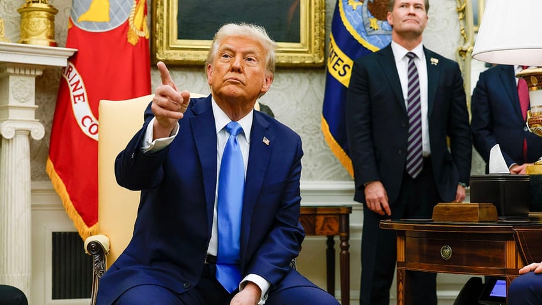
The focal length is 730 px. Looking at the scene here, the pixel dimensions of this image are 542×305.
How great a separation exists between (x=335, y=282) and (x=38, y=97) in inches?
93.2

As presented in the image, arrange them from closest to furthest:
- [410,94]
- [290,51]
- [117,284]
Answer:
1. [117,284]
2. [410,94]
3. [290,51]

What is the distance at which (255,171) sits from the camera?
2492 millimetres

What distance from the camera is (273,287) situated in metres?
2.42

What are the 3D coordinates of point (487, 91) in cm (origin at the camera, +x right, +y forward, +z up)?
(131, 440, 37)

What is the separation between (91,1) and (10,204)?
1.33m

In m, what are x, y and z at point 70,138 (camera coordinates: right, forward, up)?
(-1.26, 4.57, 0.09)

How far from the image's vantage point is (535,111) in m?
3.12

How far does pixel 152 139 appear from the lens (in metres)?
2.22

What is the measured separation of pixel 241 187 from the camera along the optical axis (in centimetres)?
250

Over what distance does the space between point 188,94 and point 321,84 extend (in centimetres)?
306

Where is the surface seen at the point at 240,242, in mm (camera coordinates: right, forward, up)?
(-105, 2447, -304)

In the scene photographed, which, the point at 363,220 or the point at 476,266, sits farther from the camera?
the point at 363,220

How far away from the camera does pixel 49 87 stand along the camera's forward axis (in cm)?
478

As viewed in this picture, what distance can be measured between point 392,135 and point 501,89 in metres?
0.77

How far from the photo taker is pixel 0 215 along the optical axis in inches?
172

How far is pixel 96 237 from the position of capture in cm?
289

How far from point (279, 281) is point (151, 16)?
116 inches

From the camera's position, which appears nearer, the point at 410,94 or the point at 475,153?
the point at 410,94

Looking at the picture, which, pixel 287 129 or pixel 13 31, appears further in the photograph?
pixel 13 31

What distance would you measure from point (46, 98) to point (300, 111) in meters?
1.72

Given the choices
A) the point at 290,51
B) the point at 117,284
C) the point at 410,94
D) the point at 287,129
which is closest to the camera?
the point at 117,284

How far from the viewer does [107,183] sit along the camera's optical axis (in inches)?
124
